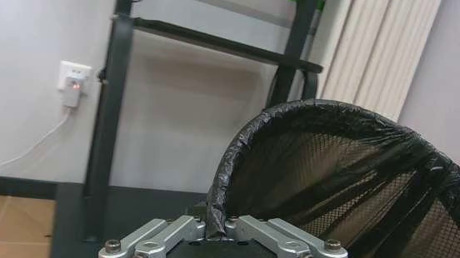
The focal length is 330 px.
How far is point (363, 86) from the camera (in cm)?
106.7
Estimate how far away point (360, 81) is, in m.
1.071
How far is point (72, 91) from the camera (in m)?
0.928
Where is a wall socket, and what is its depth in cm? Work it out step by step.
Pixel: (70, 69)
Endpoints: (58, 74), (88, 79)
Span in the image = sqrt((88 - 58)**2 + (79 - 74)**2) = 30 px
True span ~ 8.4 cm
Depth = focal length * true span / span in the image = 330 * 8.4 / 30 = 92.4 cm
